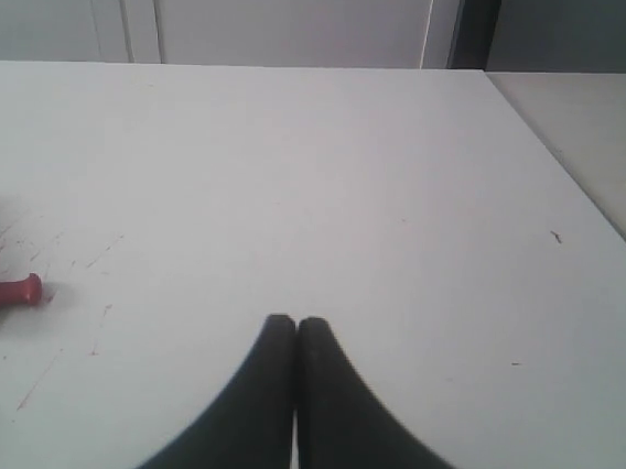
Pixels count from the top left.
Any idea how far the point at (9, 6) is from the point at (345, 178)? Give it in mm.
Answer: 588 mm.
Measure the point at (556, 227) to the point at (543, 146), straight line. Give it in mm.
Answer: 127 mm.
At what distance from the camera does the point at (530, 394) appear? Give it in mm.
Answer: 304 mm.
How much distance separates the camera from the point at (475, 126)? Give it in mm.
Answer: 548 mm.
